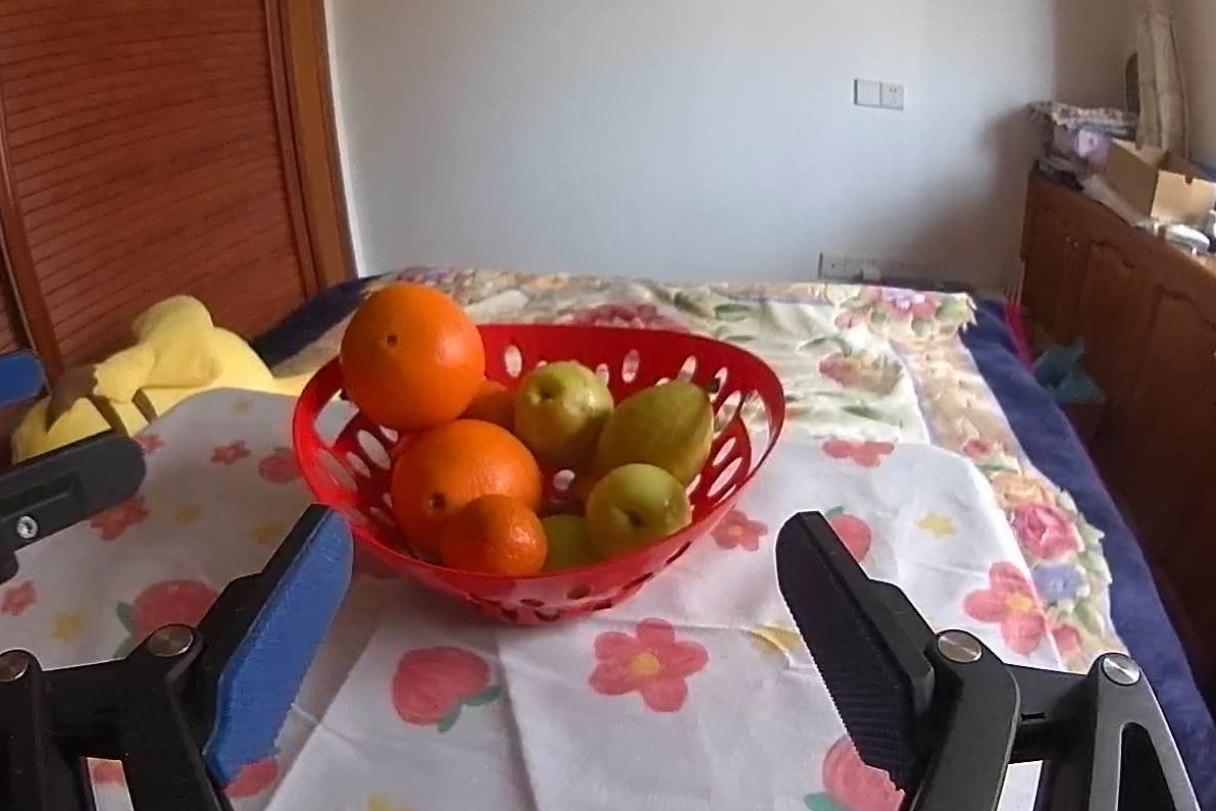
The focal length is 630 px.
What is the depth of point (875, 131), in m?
1.769
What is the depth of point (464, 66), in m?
2.022
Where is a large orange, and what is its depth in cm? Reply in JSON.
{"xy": [413, 355], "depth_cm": 30.3}
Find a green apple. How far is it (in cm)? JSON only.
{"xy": [634, 507], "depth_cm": 26.1}
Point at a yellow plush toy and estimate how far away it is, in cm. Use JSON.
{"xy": [174, 355], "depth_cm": 69.2}
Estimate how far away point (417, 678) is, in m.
0.262
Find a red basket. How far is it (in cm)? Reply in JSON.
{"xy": [351, 470], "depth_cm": 31.8}
